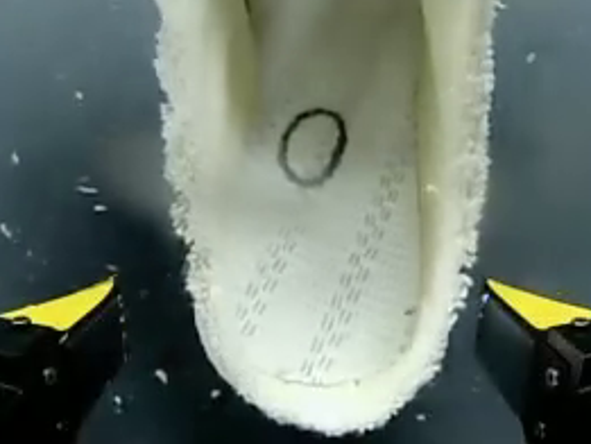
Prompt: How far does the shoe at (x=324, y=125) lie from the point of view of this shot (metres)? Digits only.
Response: 0.169

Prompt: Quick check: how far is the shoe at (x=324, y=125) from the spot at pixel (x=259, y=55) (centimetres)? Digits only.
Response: 4.1

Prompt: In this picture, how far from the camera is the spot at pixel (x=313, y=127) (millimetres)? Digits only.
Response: 168

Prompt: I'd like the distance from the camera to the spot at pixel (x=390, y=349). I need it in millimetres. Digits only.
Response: 138

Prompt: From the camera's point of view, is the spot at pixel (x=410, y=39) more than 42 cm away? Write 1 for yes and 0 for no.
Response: 0

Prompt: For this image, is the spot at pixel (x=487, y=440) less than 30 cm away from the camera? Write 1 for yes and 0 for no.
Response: 1

